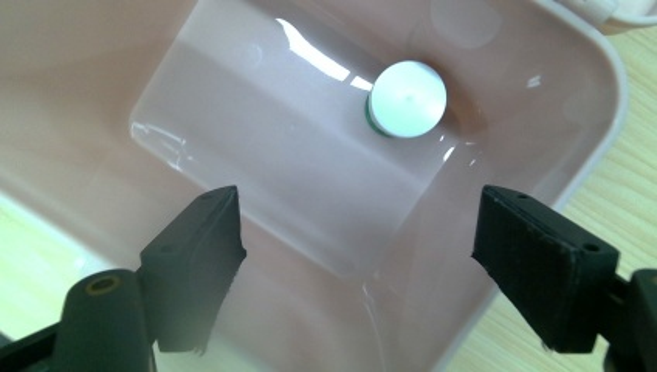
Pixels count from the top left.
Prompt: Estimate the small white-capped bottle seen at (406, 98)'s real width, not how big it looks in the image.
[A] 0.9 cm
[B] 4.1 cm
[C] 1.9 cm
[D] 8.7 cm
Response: B

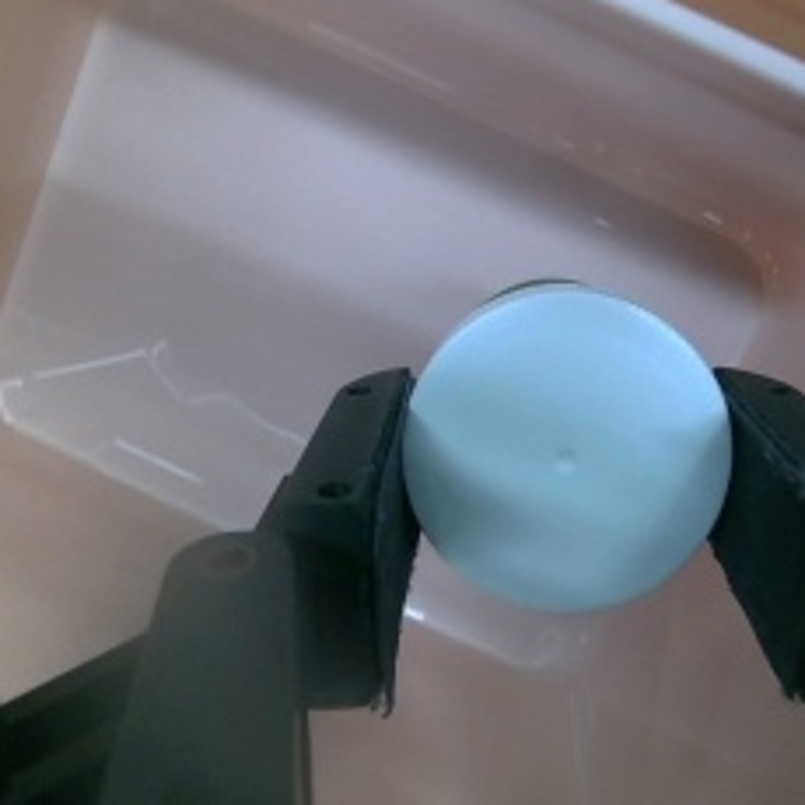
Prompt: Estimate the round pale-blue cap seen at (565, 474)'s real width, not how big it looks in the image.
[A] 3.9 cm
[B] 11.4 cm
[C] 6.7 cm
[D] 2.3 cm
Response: A

